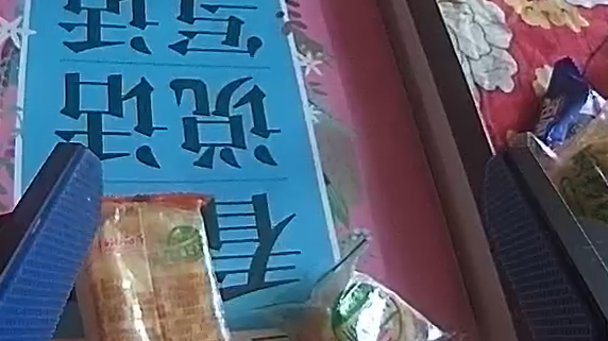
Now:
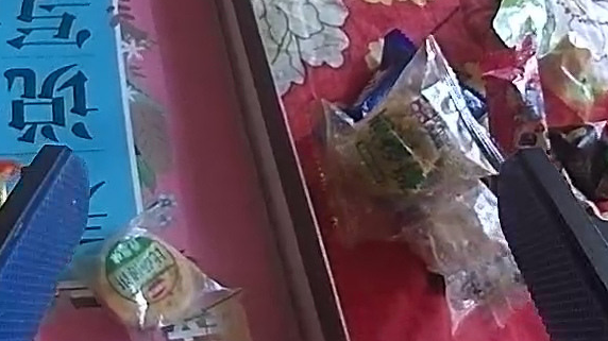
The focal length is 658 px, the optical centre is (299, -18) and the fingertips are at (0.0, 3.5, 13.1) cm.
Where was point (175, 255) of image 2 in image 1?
[397, 301]
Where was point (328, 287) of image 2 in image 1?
[514, 324]
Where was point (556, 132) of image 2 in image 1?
out of view
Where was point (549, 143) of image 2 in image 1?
out of view
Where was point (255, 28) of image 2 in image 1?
[449, 47]
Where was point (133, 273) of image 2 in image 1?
[361, 325]
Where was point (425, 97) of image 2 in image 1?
out of view
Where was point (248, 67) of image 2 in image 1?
[435, 89]
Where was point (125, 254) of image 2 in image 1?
[352, 304]
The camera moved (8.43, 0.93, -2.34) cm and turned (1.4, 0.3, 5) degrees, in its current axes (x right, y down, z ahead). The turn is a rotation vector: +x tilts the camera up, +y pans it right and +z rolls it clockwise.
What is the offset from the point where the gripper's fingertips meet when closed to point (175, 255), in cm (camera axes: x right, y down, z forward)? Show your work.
Same point in image 1: (397, 301)
Lens distortion: too large to triangulate
Depth ≈ 21.6 cm
Right of the camera ≈ -4.4 cm
Down from the camera ≈ 9.7 cm
From the fingertips = (right, down, depth) - fingertips = (-4.4, 9.7, 21.6) - (0.0, 3.5, 13.1) = (-4.4, 6.2, 8.5) cm
Between the fingers? no
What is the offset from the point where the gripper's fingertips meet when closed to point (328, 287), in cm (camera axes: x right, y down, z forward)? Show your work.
Same point in image 1: (514, 324)
Lens distortion: too large to triangulate
Depth ≈ 21.5 cm
Right of the camera ≈ 1.0 cm
Down from the camera ≈ 10.8 cm
From the fingertips = (right, down, depth) - fingertips = (1.0, 10.8, 21.5) - (0.0, 3.5, 13.1) = (1.0, 7.3, 8.4) cm
Between the fingers? no
